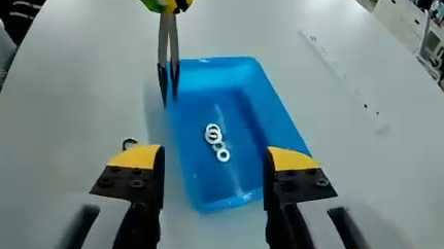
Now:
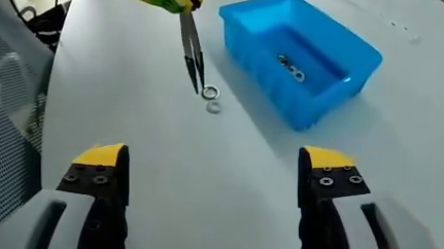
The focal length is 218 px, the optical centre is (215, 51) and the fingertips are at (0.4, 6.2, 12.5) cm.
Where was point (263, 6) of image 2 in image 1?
[214, 67]
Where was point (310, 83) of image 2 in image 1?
[232, 166]
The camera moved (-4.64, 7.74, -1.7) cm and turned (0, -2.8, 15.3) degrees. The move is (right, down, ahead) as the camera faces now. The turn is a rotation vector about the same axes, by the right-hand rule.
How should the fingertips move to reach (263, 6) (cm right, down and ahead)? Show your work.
In image 1: (214, 67)
Lens distortion: small
Without the rotation = (214, 67) rotated by (0, 2.8, -15.3) degrees = (229, 65)
Shift in y = 65 - 6 = 59 px
Pixels from centre = 65 - 51 = 14 px
Depth = (focal length · move down - pixels from centre · move ahead) / shift = (218 · 7.74 - 14 · (-1.7)) / 59 = (1687.32 - (-23.8)) / 59 = 1711.12 / 59 = 29.0 cm
Right of the camera ≈ 6.5 cm
Down from the camera ≈ -6.1 cm
Offset = (right, down, depth) - fingertips = (6.5, -6.1, 29.0) - (0.4, 6.2, 12.5) = (6.1, -12.3, 16.5) cm
Between the fingers? no
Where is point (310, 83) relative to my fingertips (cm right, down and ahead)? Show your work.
In image 1: (232, 166)
Lens distortion: too large to triangulate
Estimated depth ≈ 22.7 cm
Right of the camera ≈ 10.7 cm
Down from the camera ≈ 3.7 cm
Offset = (right, down, depth) - fingertips = (10.7, 3.7, 22.7) - (0.4, 6.2, 12.5) = (10.3, -2.5, 10.2) cm
Between the fingers? no
